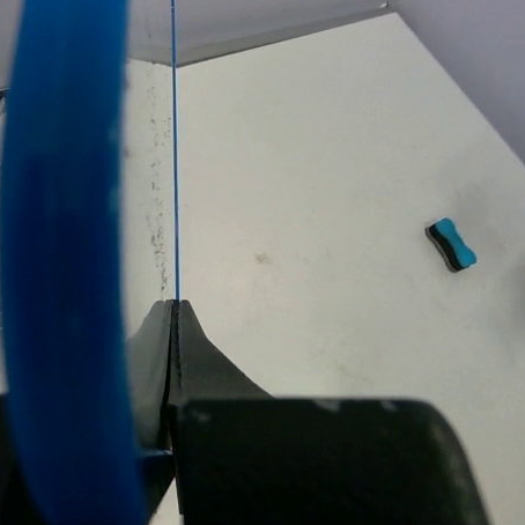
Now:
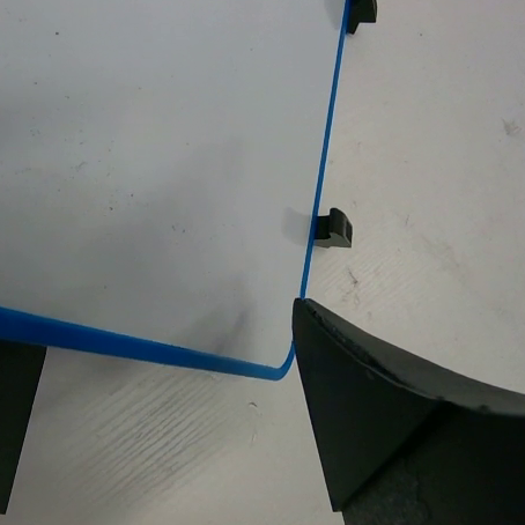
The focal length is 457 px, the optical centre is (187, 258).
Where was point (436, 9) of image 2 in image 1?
[199, 189]
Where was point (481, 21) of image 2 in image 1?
[235, 192]
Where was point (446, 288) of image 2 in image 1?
hidden
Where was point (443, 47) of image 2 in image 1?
[205, 212]
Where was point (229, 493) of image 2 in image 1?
out of view
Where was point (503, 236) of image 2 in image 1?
[259, 334]
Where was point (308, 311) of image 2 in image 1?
on the gripper
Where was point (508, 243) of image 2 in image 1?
[263, 338]
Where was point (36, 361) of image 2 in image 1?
on the gripper
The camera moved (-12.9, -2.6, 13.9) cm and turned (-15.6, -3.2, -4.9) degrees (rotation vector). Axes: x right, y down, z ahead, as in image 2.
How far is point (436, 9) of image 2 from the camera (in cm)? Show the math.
Same point in image 1: (199, 189)
Lens distortion: small
Without the rotation = (199, 189) rotated by (15.6, 3.2, 4.9) degrees = (239, 55)
Disparity in x = 239 - 436 = -197 px
Pixels from centre = 239 - 187 = 52 px
Depth = (focal length * move right - pixels from centre * move ahead) / disparity = (457 * (-12.9) - 52 * 13.9) / (-197) = (-5895.3 - 722.8) / (-197) = -6618.1 / (-197) = 33.6 cm
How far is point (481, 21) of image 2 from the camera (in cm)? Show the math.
Same point in image 1: (235, 192)
Lens distortion: small
Without the rotation = (235, 192) rotated by (15.6, 3.2, 4.9) degrees = (278, 61)
Disparity in x = 278 - 481 = -203 px
Pixels from centre = 278 - 187 = 91 px
Depth = (focal length * move right - pixels from centre * move ahead) / disparity = (457 * (-12.9) - 91 * 13.9) / (-203) = (-5895.3 - 1264.9) / (-203) = -7160.2 / (-203) = 35.3 cm
